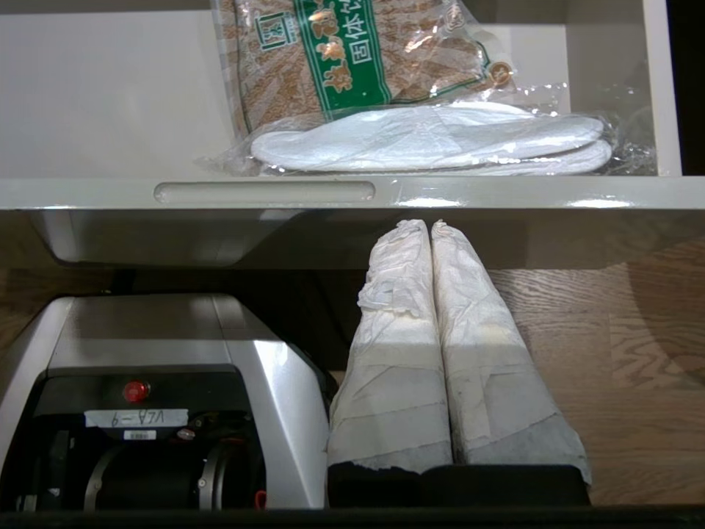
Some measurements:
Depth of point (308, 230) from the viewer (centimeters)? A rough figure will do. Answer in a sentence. Measured from the camera, point (308, 230) is 31 centimeters away.
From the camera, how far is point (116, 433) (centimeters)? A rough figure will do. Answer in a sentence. The distance from the camera to point (116, 433) is 61 centimeters.
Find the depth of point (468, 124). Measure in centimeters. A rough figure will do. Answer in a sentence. Point (468, 124) has a depth from the camera of 38 centimeters.
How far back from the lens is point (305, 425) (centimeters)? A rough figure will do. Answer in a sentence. Relative to the camera, point (305, 425) sits at a depth of 59 centimeters.
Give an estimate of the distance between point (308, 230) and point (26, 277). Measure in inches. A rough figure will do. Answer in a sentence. A string stretched from point (308, 230) to point (26, 277) would measure 34 inches.
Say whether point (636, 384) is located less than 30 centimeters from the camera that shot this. nope
